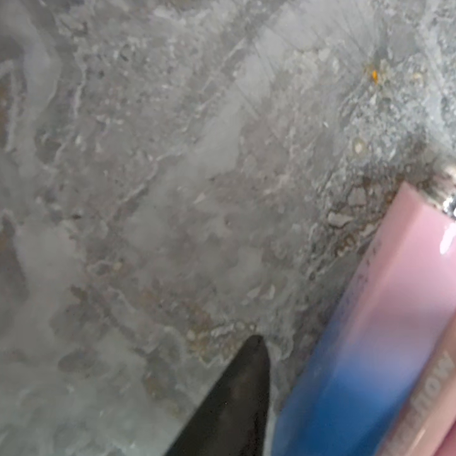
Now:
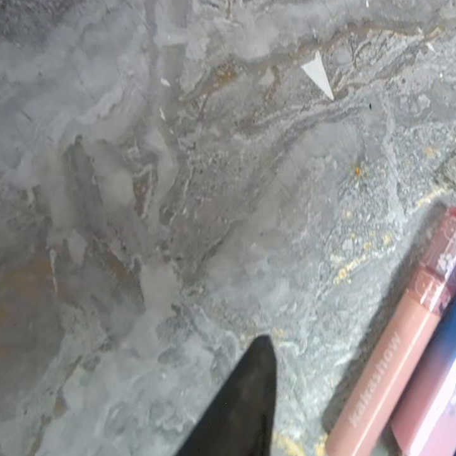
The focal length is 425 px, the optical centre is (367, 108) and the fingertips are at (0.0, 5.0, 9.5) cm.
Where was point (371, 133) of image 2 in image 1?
[398, 10]
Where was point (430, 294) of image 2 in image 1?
out of view
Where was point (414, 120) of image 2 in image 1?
out of view
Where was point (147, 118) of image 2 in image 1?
out of view
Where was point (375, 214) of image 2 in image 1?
[404, 148]
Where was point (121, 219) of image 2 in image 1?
out of view
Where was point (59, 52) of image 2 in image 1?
out of view
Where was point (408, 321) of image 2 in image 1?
out of view
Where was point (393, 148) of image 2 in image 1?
[437, 37]
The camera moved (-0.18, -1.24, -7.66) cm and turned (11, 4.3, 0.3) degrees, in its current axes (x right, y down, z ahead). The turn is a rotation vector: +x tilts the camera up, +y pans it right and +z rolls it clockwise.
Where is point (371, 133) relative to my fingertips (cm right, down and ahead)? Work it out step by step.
Match in image 1: (398, 10)
Lens distortion: small, but non-square pixels can throw off triangulation
Estimated depth ≈ 18.4 cm
Right of the camera = (x - centre x) · depth / focal length = (371 - 367) · 18.4 / 425 = 0.2 cm
Down from the camera = (y - centre y) · depth / focal length = (133 - 108) · 18.4 / 425 = 1.1 cm
Offset = (right, down, depth) - fingertips = (0.2, 1.1, 18.4) - (0.0, 5.0, 9.5) = (0.2, -3.9, 8.9) cm
Between the fingers? no
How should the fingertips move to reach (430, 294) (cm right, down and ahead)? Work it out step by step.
Match in image 1: out of view, so can't triangulate
Estimated depth ≈ 17.0 cm
Right of the camera ≈ 2.5 cm
Down from the camera ≈ 7.0 cm
Offset = (right, down, depth) - fingertips = (2.5, 7.0, 17.0) - (0.0, 5.0, 9.5) = (2.5, 2.0, 7.5) cm
Between the fingers? no
